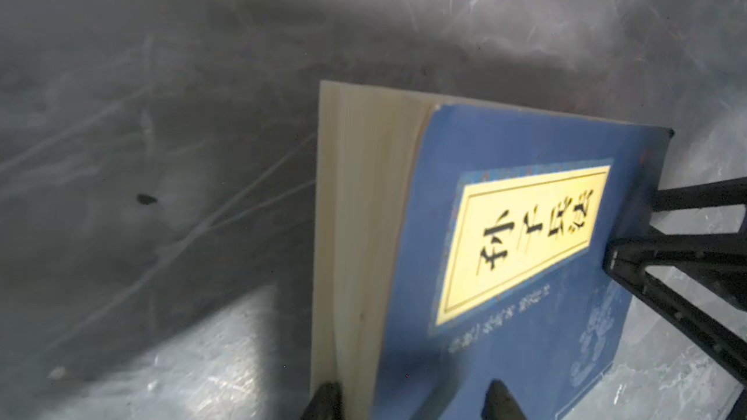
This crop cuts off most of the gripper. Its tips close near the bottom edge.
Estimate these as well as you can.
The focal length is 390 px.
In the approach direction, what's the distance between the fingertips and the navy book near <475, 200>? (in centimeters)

Measured along the approach axis, the fingertips are short of the navy book near <475, 200> by 1.3 cm.

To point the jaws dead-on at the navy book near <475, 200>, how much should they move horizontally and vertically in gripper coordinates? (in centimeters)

In gripper coordinates, pointing the fingers straight at the navy book near <475, 200> calls for a shift of 1.4 cm to the right and 4.6 cm up.

